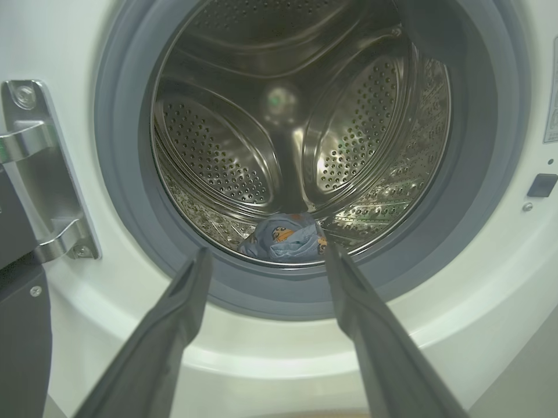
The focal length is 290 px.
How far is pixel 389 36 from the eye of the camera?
0.443 meters

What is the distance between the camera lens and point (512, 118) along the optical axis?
203 mm

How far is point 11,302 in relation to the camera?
16.7cm

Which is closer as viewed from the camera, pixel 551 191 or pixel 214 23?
pixel 551 191

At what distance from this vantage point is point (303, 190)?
1.923 feet

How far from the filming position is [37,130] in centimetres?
16.6

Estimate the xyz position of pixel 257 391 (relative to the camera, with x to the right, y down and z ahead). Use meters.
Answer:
(-0.025, 0.215, 0.341)

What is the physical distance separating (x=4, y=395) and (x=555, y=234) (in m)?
0.444

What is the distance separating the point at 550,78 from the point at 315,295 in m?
0.263

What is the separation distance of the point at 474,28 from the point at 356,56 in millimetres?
318

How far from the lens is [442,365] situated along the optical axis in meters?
0.350

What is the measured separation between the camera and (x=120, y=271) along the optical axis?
0.242 meters

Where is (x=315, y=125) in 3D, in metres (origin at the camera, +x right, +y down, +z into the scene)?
(0.065, -0.153, 0.524)

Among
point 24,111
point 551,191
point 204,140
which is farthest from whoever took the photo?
point 204,140

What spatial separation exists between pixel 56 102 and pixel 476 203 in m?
0.318

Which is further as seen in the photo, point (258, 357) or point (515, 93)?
point (258, 357)

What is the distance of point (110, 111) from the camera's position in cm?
17.2

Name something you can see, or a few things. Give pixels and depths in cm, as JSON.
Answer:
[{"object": "steel drum", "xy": [231, 145], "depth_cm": 52.2}]
